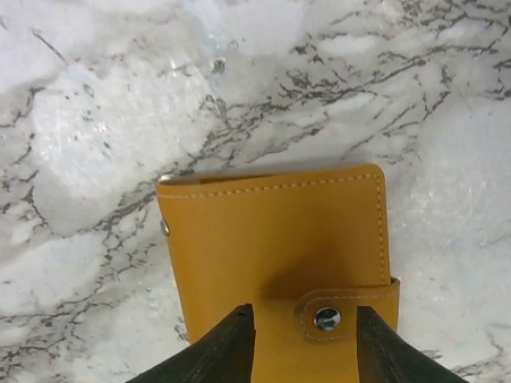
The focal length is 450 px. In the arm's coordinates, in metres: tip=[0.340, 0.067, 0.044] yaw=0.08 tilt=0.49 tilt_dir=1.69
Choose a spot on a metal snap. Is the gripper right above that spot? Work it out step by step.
Metal snap: pixel (326, 318)
Where the gripper would land: (307, 296)
Gap right in the image ≈ 0.007 m
Gap up in the image ≈ -0.010 m
Image right, in the arm's axes = (cos(yaw), sin(yaw)) = (cos(0.08), sin(0.08)) = (0.997, 0.080)
Image up, in the arm's axes = (-sin(yaw), cos(yaw)) = (-0.080, 0.997)
Move = gap right * image right + gap up * image up = 0.007 * (0.997, 0.080) + (-0.010) * (-0.080, 0.997) = (0.008, -0.009) m
Target = tip + move = (0.340, 0.067) + (0.008, -0.009) = (0.348, 0.058) m
Length of the move = sqrt(0.008^2 + (-0.009)^2) = 0.012 m
Lined up (within 0.02 m)? 0.012 < 0.02, so yes
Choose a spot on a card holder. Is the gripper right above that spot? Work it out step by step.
Card holder: pixel (287, 244)
Where the gripper would land: (307, 296)
Gap right in the image ≈ -0.006 m
Gap up in the image ≈ 0.020 m
Image right, in the arm's axes = (cos(yaw), sin(yaw)) = (cos(0.08), sin(0.08)) = (0.997, 0.080)
Image up, in the arm's axes = (-sin(yaw), cos(yaw)) = (-0.080, 0.997)
Move = gap right * image right + gap up * image up = -0.006 * (0.997, 0.080) + 0.020 * (-0.080, 0.997) = (-0.008, 0.019) m
Target = tip + move = (0.340, 0.067) + (-0.008, 0.019) = (0.332, 0.086) m
Length of the move = sqrt((-0.008)^2 + 0.019^2) = 0.021 m
Lined up (within 0.02 m)? 0.021 >= 0.02, so no
